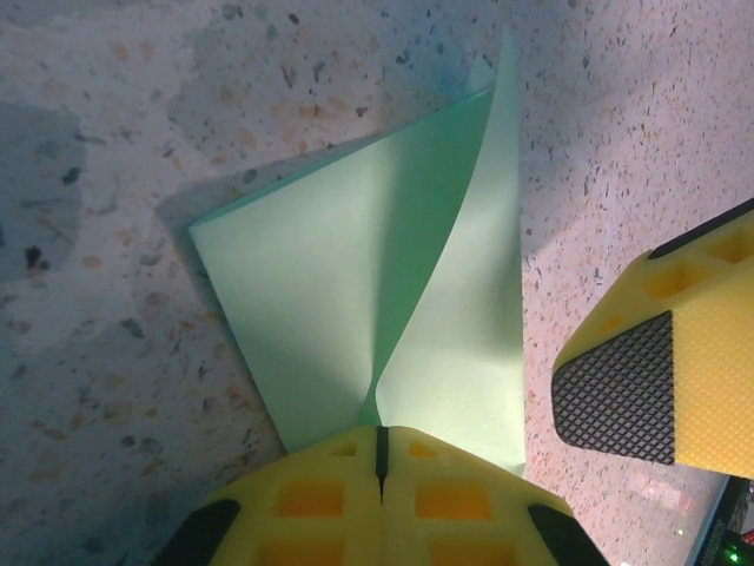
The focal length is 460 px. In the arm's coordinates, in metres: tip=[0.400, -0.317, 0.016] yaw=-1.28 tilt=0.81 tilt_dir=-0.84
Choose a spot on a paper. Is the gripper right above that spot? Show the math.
Paper: at (365, 276)
Where the gripper would land: (370, 444)
Error right in the image ≈ -0.004 m
Error up in the image ≈ 0.036 m
Image right, in the arm's axes = (cos(yaw), sin(yaw)) = (cos(-1.28), sin(-1.28)) = (0.287, -0.958)
Image up, in the arm's axes = (-sin(yaw), cos(yaw)) = (0.958, 0.287)
Move = error right × image right + error up × image up = -0.004 × (0.287, -0.958) + 0.036 × (0.958, 0.287) = (0.033, 0.014) m
Target = tip + move = (0.400, -0.317) + (0.033, 0.014) = (0.433, -0.303) m
Length of the move = √(0.033² + 0.014²) = 0.036 m
Lined up (within 0.02 m)? 0.036 ≥ 0.02, so no
